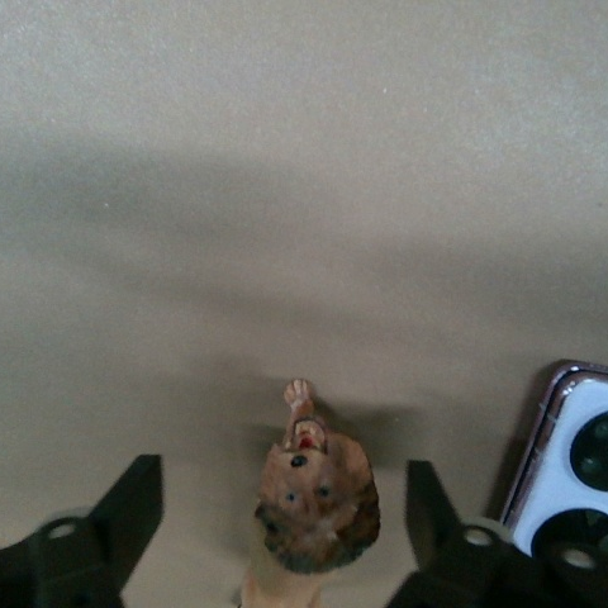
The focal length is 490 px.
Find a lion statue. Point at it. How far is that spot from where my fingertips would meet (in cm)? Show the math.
Where the fingertips would meet: at (284, 495), depth ≈ 16.4 cm
Lion statue: at (314, 500), depth ≈ 11.1 cm
Ahead = object depth - fingertip depth = 11.1 - 16.4 = -5.3 cm
Right of the fingertips ≈ 1.0 cm
Down from the fingertips ≈ -1.9 cm
Total distance = sqrt(ahead^2 + right^2 + down^2) = sqrt((-5.3)^2 + 1.0^2 + (-1.9)^2) = 5.7 cm
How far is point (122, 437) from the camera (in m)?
0.189
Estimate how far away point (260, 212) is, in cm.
16.1
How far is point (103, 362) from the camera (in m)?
0.180
